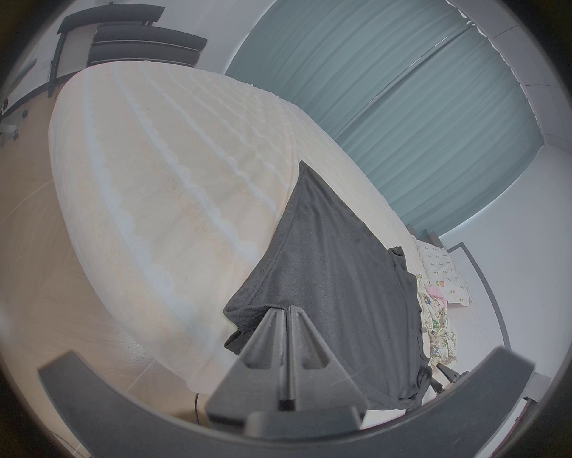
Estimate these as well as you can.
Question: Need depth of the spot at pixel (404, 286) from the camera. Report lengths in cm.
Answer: 37.8 cm

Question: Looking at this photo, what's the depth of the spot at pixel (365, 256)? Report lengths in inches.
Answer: 12.2 in

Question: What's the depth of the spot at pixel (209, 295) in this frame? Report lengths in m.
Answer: 0.109 m

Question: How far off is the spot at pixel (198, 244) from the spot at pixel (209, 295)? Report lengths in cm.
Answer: 4.4 cm

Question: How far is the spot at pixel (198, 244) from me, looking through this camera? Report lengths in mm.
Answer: 124 mm

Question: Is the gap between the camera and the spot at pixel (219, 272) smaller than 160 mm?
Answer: yes

